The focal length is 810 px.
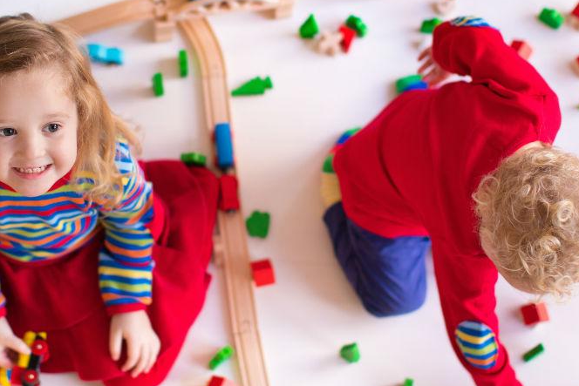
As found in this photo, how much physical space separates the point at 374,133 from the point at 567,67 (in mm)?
507

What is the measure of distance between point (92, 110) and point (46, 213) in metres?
0.18

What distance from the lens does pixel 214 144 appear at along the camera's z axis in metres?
1.27

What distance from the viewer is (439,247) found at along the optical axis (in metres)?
0.96

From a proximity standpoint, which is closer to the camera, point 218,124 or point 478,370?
point 478,370

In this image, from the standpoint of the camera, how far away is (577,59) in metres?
1.38

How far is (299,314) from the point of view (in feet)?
4.02

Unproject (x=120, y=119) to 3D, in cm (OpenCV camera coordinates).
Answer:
(-22, -9, 101)

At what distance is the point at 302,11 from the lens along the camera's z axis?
1.36m

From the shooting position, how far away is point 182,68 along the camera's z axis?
4.22ft

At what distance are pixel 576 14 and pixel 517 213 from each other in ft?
2.39

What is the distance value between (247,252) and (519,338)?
0.43 metres

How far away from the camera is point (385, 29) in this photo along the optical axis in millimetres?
1370

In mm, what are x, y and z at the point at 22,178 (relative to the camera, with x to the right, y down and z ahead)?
(-284, -15, 840)

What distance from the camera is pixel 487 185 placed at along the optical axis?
0.84 metres

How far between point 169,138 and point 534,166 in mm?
635

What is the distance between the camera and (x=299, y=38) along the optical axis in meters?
1.35

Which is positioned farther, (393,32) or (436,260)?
(393,32)

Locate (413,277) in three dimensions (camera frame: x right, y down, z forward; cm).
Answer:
(18, 12, 120)

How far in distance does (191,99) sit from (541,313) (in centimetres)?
63
